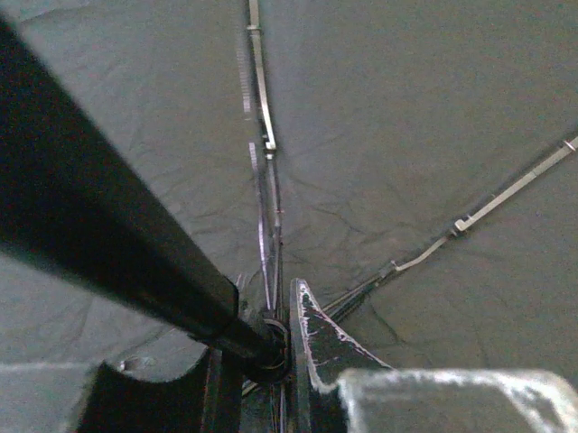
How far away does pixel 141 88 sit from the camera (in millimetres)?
288

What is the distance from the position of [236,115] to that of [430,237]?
15.0cm

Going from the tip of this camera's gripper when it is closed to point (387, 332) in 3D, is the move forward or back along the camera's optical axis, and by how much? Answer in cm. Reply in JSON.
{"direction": "forward", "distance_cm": 5.6}

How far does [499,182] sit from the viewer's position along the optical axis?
0.22 m

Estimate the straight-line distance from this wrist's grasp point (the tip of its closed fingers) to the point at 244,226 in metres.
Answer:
0.09

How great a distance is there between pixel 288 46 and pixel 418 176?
12.8cm

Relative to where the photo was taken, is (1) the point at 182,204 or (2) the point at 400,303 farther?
(1) the point at 182,204

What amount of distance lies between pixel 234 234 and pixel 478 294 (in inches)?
5.56

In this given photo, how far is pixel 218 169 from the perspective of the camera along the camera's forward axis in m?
0.26

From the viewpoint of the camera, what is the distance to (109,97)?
29.0 centimetres

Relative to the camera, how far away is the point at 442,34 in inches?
10.05

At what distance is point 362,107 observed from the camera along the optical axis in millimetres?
252

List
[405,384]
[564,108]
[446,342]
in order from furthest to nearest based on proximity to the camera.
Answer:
[564,108]
[446,342]
[405,384]

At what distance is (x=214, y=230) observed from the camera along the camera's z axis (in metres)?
0.24

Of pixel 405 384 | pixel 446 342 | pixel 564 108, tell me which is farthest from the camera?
pixel 564 108

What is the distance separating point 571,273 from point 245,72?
0.772 feet

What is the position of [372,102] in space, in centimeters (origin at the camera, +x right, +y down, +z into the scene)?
(5.4, -7.4, 25.2)

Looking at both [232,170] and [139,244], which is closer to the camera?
[139,244]

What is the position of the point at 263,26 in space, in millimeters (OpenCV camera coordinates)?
(-18, -135, 277)

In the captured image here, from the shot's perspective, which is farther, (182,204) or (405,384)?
(182,204)

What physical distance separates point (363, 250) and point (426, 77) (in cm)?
12.1

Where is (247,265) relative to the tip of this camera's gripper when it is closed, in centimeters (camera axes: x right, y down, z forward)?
(-1.8, 0.3, 7.7)

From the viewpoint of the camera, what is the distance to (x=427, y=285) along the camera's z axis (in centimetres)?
21.3

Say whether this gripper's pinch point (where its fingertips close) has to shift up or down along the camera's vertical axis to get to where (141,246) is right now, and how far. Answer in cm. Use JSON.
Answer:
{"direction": "up", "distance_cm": 2.1}

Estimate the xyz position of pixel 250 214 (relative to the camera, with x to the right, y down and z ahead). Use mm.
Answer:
(-24, -1, 241)

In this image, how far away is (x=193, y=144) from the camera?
267 mm

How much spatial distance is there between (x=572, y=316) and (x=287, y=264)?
0.494 feet
